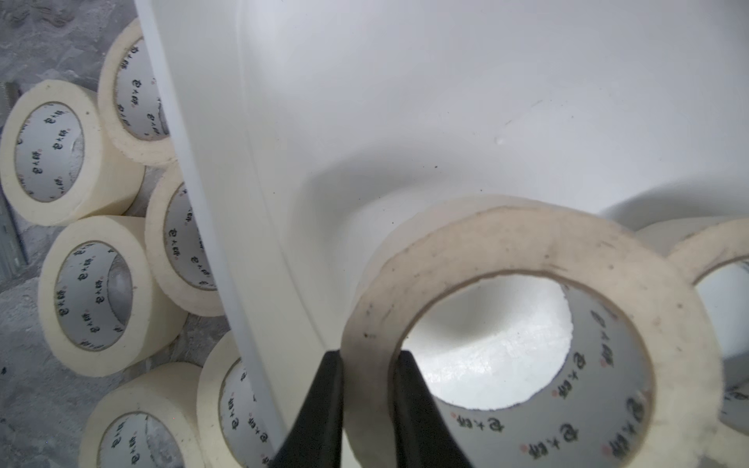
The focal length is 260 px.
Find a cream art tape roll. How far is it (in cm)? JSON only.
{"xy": [110, 319], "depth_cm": 23.9}
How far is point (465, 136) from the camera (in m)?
0.184
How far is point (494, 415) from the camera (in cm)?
11.4
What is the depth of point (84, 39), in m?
0.266
